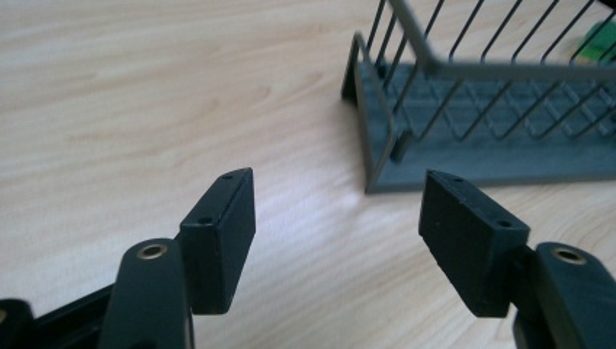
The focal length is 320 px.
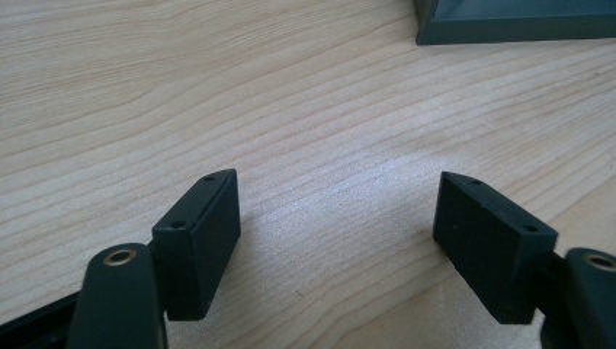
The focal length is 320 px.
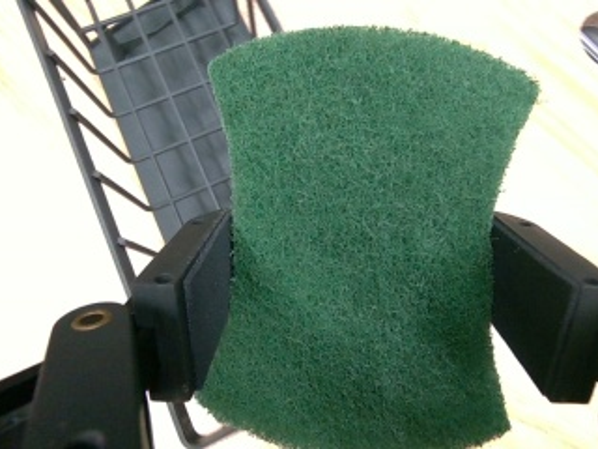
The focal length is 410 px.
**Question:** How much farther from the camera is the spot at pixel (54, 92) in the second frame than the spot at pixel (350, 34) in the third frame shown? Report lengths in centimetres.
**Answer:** 5.8

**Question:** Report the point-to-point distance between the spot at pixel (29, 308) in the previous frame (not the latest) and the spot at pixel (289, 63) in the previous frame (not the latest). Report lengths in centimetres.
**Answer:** 13.1

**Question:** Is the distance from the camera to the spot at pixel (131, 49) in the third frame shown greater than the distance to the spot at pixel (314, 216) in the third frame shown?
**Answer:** Yes.

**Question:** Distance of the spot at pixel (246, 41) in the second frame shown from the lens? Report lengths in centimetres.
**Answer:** 15.5

